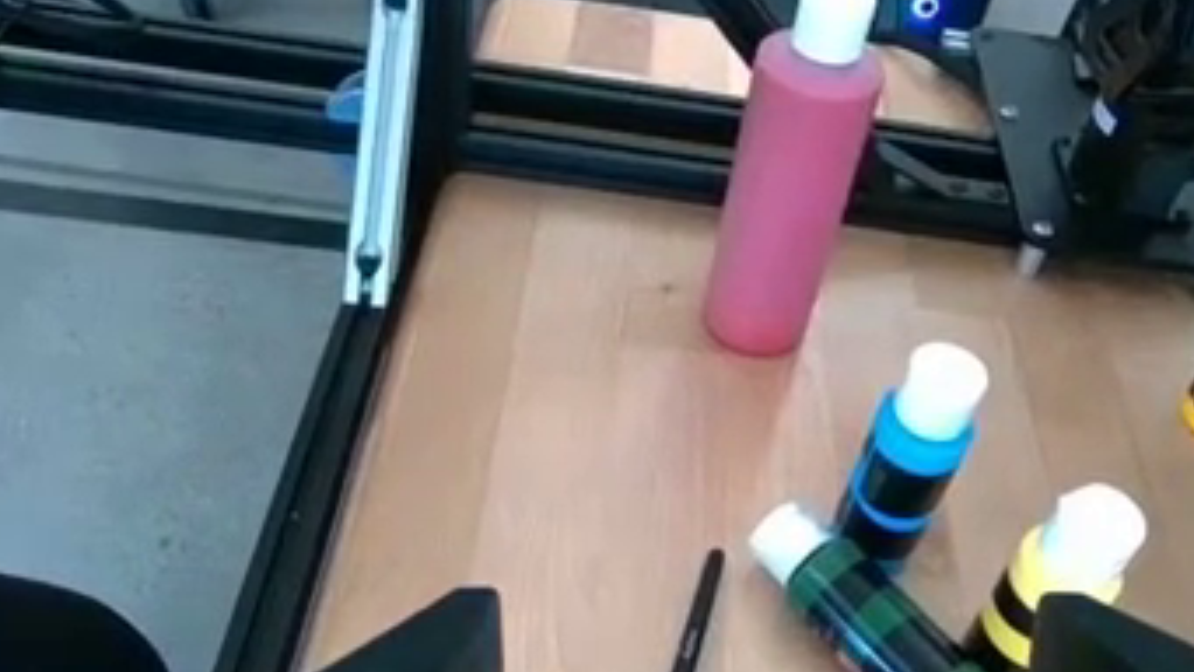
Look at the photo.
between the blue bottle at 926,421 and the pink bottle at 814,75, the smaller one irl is the blue bottle.
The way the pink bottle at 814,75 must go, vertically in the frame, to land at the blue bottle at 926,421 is down.
